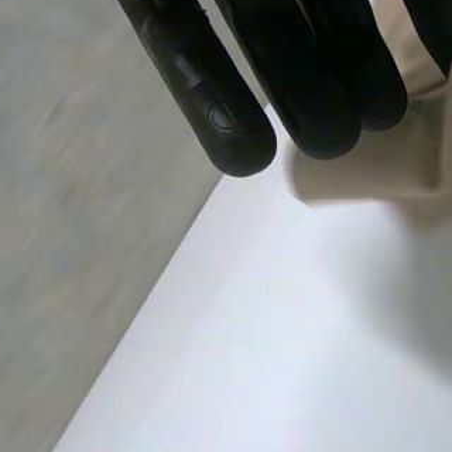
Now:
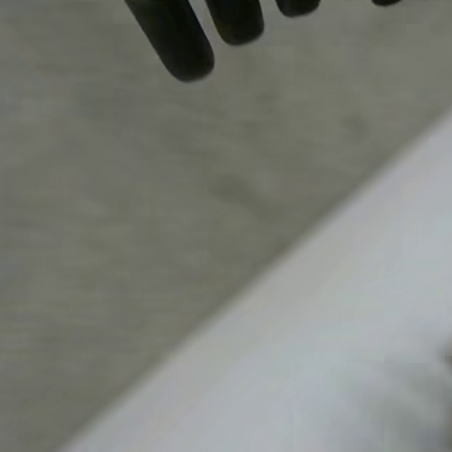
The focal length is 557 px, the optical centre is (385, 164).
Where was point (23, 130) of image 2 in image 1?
out of view
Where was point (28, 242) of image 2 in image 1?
out of view
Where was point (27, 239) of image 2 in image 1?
out of view
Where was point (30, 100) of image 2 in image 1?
out of view
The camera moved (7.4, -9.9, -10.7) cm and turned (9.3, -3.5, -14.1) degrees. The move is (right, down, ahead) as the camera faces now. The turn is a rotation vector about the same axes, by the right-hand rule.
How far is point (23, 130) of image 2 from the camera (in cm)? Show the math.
Same point in image 1: out of view, so can't triangulate
Depth by eye ≈ 54.5 cm
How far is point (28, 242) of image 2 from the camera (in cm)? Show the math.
Same point in image 1: out of view, so can't triangulate
Depth by eye ≈ 54.7 cm
